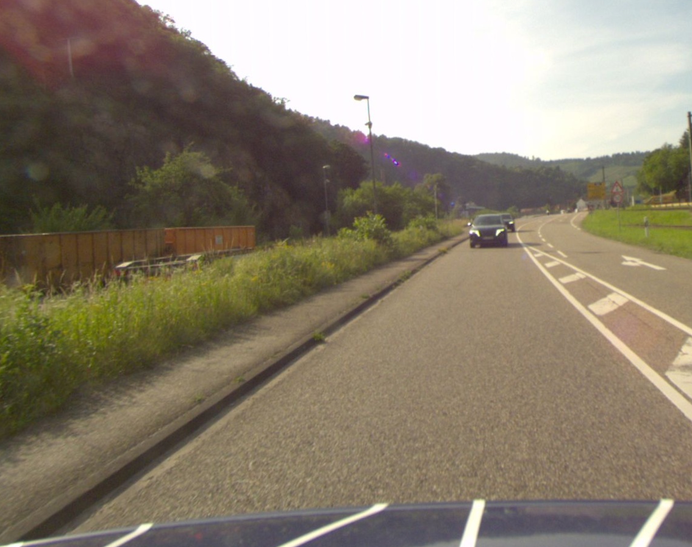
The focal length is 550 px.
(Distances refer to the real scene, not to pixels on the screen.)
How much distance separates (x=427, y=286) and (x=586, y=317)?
558cm

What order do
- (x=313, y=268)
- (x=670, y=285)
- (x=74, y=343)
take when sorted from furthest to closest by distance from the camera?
(x=313, y=268) → (x=670, y=285) → (x=74, y=343)

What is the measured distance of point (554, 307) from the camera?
31.9ft

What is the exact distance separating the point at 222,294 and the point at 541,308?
18.0 ft

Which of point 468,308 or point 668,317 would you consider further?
point 468,308

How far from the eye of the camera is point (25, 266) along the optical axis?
2304 centimetres

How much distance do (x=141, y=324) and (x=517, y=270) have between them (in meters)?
11.4

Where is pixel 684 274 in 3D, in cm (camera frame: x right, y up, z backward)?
(865, -11, -1261)

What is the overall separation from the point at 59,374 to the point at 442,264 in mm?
14399

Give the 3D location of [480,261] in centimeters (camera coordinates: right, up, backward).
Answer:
(504, 39, -1969)

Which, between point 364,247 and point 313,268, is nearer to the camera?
point 313,268

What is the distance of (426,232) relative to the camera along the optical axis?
3356cm

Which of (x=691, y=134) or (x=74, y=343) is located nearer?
(x=74, y=343)

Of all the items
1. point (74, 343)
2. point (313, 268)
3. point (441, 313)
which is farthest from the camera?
point (313, 268)

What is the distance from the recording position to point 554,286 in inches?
480

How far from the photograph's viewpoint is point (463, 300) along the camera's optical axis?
36.3 ft

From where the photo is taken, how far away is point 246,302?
9.69 meters

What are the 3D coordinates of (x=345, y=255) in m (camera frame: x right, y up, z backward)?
(0.21, 0.54, -16.73)

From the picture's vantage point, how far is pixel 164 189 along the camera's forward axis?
4159 cm

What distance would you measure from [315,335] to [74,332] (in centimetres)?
279

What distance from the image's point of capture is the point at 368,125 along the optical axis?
93.8 feet

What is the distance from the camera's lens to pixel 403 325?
29.2ft

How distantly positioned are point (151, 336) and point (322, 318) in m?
2.66
